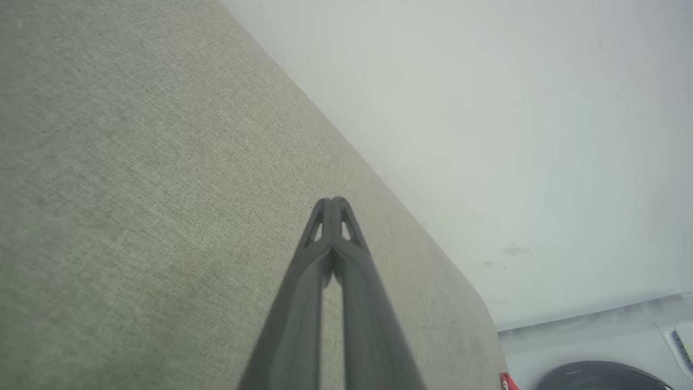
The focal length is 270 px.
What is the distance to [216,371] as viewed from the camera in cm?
14.3

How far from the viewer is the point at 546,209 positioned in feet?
2.339

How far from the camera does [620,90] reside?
513 mm

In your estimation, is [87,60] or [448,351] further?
[448,351]

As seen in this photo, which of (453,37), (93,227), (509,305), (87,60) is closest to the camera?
(93,227)

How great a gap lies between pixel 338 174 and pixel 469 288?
43.2cm

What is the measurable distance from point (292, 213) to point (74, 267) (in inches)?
5.75

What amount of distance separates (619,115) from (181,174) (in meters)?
0.803

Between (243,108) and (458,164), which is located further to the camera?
(458,164)

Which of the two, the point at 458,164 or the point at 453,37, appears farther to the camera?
the point at 458,164

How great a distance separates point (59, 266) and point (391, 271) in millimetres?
289

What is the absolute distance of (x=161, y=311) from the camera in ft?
0.436

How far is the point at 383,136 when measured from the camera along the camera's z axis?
62.7 cm

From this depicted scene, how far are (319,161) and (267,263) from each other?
6.06 inches

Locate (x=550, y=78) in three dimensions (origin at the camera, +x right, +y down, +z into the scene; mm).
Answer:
(409, -213, 513)

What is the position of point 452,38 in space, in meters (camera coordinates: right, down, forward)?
(0.201, -0.273, 0.488)

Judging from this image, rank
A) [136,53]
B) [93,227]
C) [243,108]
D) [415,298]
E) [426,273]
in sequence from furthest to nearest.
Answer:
[426,273]
[415,298]
[243,108]
[136,53]
[93,227]

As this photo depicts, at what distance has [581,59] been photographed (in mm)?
487

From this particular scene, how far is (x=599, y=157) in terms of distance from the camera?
0.605 meters

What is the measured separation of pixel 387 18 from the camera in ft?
1.571

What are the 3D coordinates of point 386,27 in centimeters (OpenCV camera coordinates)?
(7.7, -29.3, 48.9)

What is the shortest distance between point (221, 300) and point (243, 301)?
15 mm

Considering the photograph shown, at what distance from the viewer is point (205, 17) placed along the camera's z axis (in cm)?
28.7
